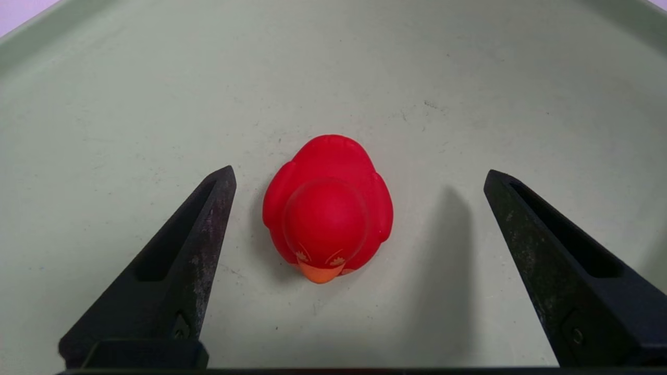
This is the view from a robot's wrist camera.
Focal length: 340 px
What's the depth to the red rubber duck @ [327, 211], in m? 0.094 metres
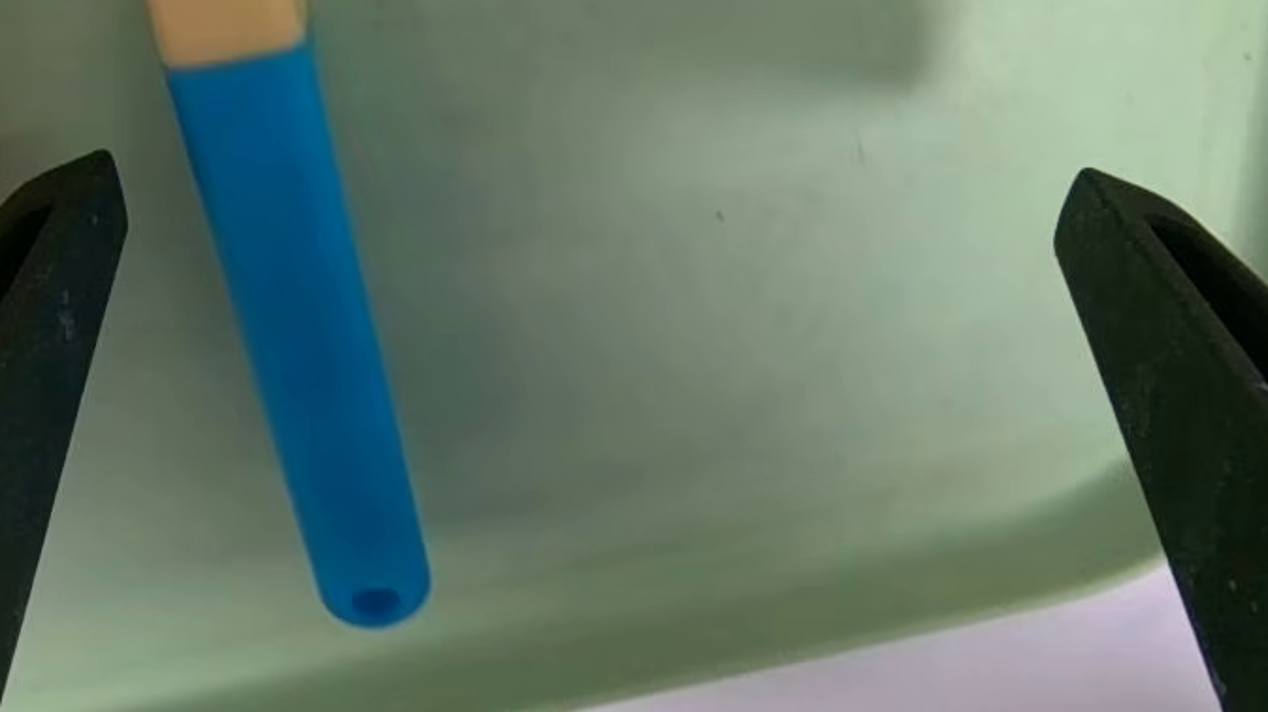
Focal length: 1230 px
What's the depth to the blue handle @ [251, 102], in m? 0.117 metres
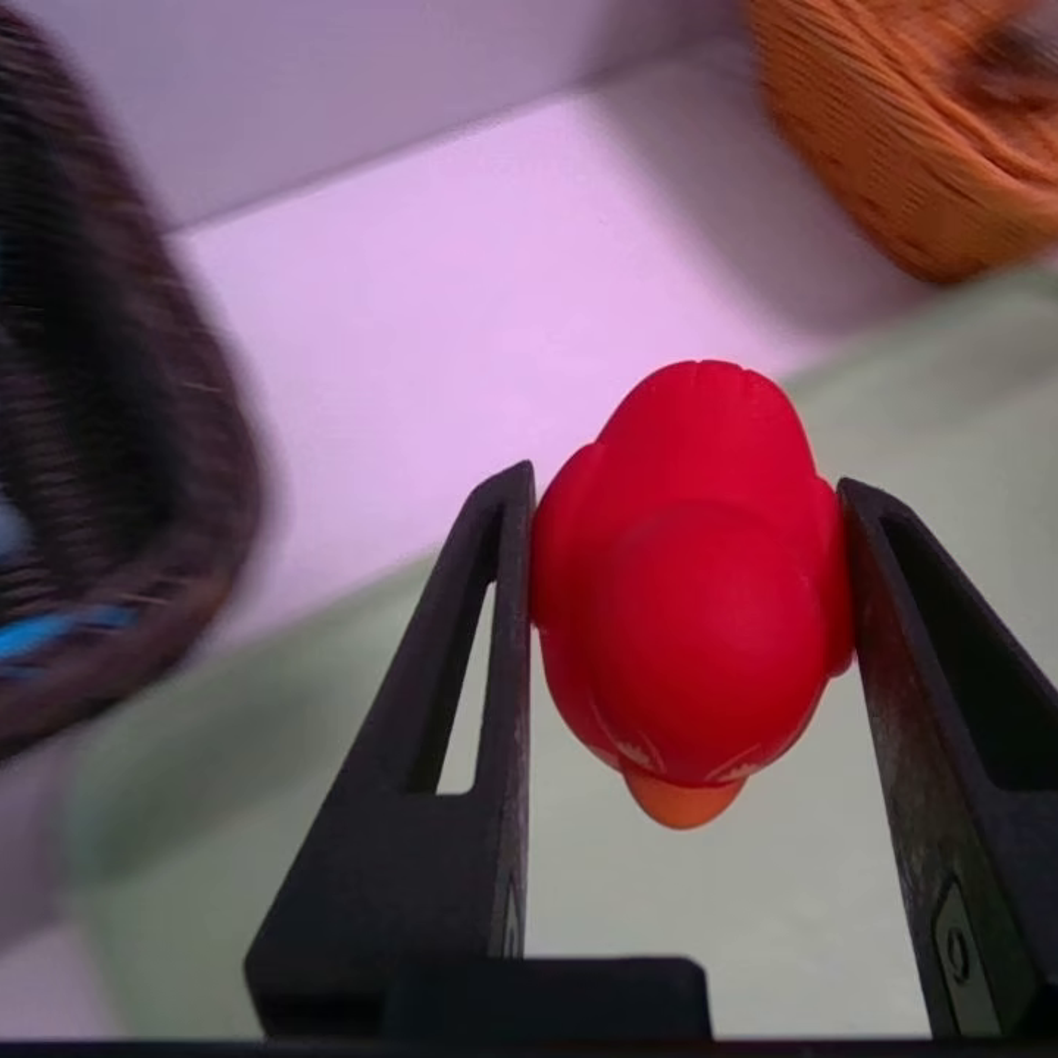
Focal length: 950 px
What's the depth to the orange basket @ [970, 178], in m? 0.277 metres
